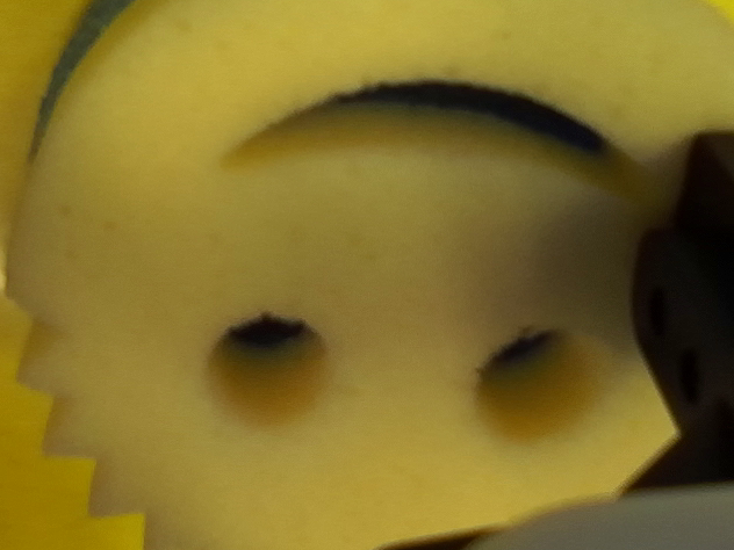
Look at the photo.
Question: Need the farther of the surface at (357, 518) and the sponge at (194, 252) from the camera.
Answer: surface at (357, 518)

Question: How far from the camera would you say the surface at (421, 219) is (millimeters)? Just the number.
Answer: 154

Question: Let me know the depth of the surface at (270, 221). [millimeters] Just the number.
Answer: 151

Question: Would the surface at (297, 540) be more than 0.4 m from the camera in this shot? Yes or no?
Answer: No.

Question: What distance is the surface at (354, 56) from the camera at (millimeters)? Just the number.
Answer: 142

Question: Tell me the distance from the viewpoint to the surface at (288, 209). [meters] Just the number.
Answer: 0.151

